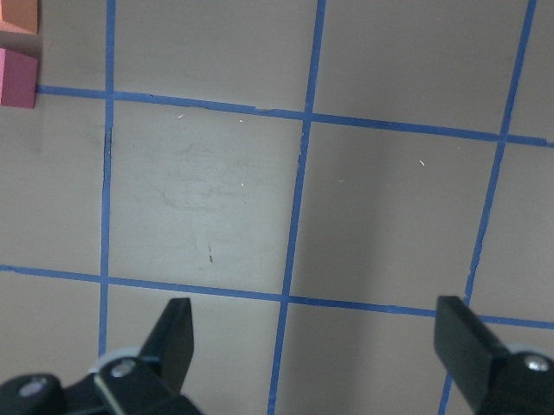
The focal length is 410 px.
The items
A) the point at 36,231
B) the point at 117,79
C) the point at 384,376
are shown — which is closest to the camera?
the point at 117,79

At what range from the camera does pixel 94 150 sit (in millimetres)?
494

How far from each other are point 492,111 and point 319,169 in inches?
8.55

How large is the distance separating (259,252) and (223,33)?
26.7 cm

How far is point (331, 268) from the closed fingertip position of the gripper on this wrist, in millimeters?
370

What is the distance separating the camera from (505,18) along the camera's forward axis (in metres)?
0.465

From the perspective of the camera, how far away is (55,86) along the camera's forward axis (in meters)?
0.480

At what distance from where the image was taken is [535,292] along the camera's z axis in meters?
0.529

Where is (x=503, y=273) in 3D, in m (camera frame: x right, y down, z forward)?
(0.284, 0.088, 0.524)

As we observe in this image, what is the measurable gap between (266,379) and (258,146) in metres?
0.318

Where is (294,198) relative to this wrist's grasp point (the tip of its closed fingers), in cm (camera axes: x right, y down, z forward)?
(0.2, -4.8, 34.6)

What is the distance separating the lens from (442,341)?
0.451ft

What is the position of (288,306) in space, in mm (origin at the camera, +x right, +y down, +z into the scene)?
(6, 132, 534)

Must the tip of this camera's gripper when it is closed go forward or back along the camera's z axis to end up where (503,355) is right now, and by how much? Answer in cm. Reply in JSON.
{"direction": "back", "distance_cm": 5.3}

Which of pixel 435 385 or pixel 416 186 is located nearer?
pixel 416 186

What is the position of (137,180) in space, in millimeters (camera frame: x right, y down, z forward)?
(-182, -32, 502)

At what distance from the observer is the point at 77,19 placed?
465 millimetres

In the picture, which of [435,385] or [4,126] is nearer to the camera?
[4,126]

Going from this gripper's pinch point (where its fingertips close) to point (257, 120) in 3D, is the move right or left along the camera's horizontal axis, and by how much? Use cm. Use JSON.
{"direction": "left", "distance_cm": 4.4}

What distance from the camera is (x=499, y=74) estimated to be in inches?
18.76

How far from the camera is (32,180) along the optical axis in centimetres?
50.1

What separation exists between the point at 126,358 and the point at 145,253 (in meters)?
0.441

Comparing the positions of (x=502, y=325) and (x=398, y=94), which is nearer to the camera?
(x=398, y=94)

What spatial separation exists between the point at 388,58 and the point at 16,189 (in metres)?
0.482

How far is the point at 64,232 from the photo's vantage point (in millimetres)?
514

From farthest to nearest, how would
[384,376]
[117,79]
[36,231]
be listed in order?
[384,376] > [36,231] > [117,79]

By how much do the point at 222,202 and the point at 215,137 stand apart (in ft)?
0.264
